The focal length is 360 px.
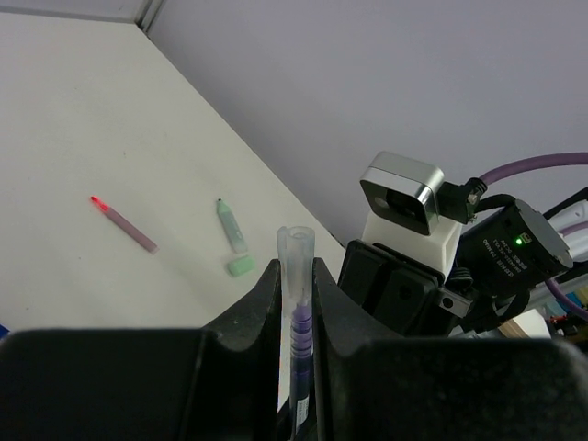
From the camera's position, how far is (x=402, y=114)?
27.82 inches

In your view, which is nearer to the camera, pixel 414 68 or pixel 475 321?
pixel 475 321

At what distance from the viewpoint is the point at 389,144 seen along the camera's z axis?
0.739 m

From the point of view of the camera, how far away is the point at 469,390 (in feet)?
0.103

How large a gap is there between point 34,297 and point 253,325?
371 mm

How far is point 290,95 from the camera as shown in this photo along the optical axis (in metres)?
0.769

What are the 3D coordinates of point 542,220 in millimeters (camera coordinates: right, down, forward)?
(176, -1, 258)

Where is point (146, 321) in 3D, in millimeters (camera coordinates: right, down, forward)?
(-176, 114, 412)

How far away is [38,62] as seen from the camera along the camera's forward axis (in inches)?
20.58

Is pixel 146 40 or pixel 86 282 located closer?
pixel 86 282

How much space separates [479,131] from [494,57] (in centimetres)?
12.8

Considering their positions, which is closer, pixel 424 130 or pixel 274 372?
pixel 274 372

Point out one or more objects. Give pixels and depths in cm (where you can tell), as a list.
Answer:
- pink pen (124,227): 45.7 cm
- pale green marker (231,227): 58.4 cm
- clear pen cap (296,253)

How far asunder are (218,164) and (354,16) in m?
0.376

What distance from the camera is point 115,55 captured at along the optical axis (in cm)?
65.3

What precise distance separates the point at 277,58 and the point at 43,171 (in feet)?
1.632

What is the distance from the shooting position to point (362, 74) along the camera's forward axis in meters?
0.704

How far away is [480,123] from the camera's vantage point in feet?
2.180
